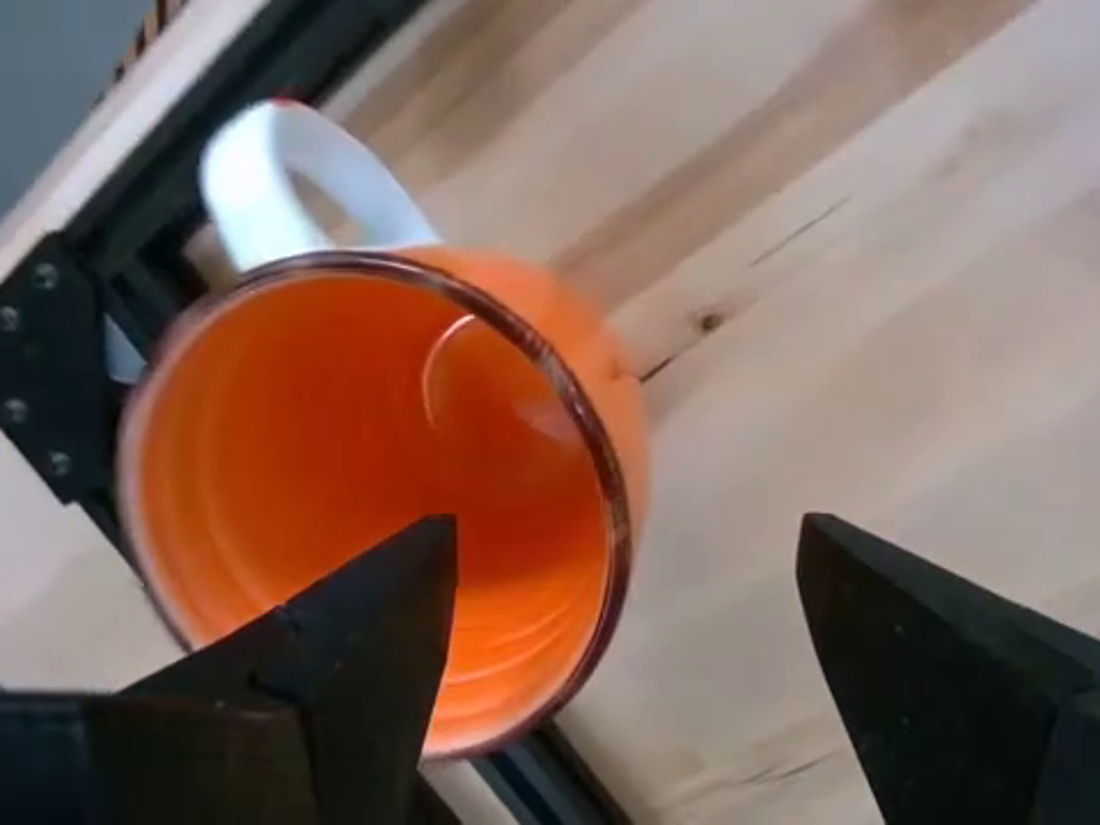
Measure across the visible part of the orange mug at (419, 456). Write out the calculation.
Actual size ≈ 7.9 cm
Edges: (166, 339), (631, 555)
Size in pixels = √((631 - 166)² + (555 - 339)²) = 513 px
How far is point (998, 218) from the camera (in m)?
0.179
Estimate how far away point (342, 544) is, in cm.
17.0
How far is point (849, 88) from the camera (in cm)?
17.8
